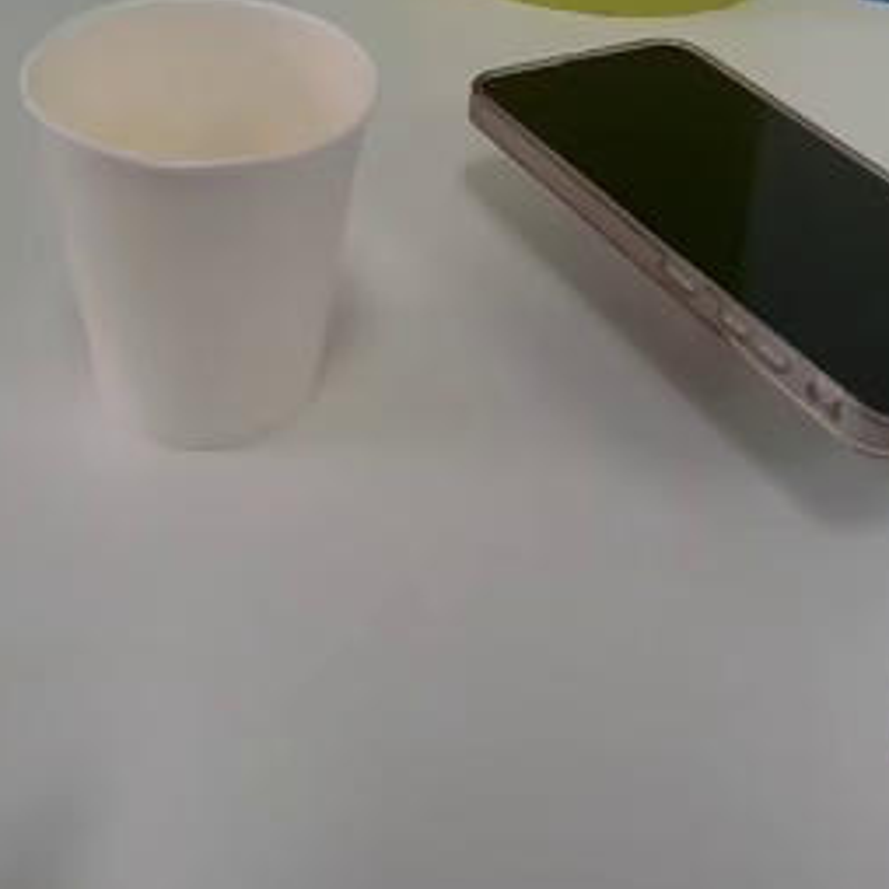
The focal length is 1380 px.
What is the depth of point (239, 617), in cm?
27.3
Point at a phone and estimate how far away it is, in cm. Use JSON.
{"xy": [873, 309], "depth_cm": 31.0}
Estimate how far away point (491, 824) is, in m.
0.240
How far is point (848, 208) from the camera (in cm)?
34.4
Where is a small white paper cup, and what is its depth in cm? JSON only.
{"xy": [201, 194], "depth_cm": 25.7}
